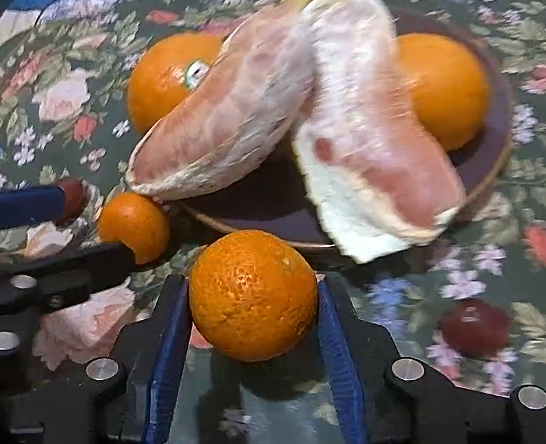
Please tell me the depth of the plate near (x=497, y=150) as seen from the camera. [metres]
0.168
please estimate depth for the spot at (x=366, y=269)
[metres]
0.164
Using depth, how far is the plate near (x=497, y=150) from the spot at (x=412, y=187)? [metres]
0.060
